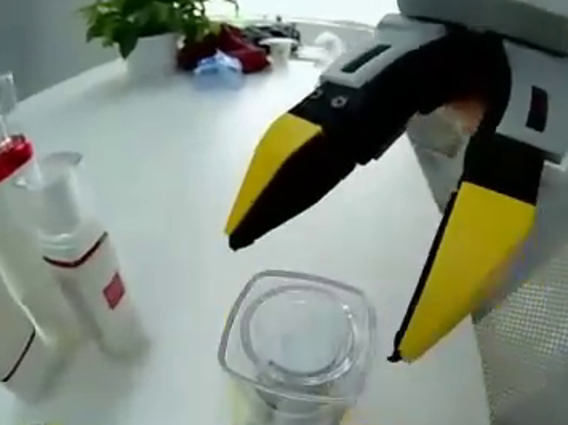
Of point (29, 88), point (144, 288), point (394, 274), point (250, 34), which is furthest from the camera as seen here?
point (29, 88)

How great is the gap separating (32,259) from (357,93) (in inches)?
6.68

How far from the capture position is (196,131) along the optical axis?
46.8 centimetres

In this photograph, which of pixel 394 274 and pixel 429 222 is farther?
pixel 429 222

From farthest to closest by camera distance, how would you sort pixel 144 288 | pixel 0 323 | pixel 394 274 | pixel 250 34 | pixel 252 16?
pixel 252 16, pixel 250 34, pixel 394 274, pixel 144 288, pixel 0 323

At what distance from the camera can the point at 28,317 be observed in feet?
0.468

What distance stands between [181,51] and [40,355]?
0.901 m

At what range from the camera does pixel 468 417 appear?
150 mm

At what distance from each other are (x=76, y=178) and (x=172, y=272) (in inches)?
5.07

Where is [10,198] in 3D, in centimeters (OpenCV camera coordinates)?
(-12.7, -1.5, 12.2)

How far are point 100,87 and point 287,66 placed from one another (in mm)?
547

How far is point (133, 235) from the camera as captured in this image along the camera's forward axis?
0.885 ft

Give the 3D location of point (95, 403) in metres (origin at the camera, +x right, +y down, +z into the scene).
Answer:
(-0.107, 0.101, 0.145)

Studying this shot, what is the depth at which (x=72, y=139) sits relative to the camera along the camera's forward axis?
47.3 centimetres

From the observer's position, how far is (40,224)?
0.369 feet

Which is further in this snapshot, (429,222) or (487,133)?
(429,222)

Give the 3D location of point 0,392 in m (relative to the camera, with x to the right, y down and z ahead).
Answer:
(-0.183, 0.101, 0.135)

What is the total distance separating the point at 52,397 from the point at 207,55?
888 millimetres

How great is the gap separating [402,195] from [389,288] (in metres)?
0.145

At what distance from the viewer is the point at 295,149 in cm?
11.0

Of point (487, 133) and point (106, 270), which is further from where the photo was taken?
point (106, 270)

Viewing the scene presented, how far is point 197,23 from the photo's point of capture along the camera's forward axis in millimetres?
789

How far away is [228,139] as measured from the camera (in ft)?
1.458
